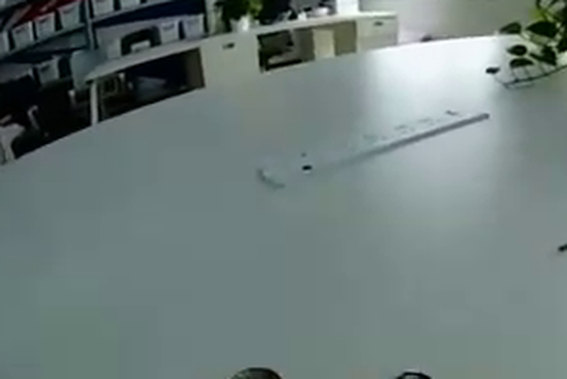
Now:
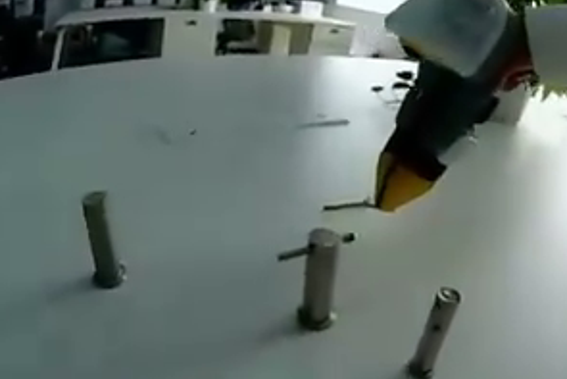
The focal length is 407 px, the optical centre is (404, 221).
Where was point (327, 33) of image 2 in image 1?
[371, 27]
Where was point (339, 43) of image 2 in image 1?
[386, 34]
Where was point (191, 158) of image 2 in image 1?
[323, 208]
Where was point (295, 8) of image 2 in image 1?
[330, 9]
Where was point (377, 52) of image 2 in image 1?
[428, 35]
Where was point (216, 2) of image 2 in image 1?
[248, 20]
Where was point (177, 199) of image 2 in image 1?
[340, 285]
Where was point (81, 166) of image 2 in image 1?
[160, 254]
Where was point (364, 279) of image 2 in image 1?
out of view
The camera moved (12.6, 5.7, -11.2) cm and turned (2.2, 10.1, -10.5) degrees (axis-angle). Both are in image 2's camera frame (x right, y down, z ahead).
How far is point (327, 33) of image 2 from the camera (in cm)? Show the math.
Same point in image 1: (371, 27)
Lens distortion: too large to triangulate
Depth by eye ≈ 302.6 cm
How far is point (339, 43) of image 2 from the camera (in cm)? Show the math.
Same point in image 1: (386, 34)
Lens distortion: too large to triangulate
Depth by eye ≈ 311.4 cm
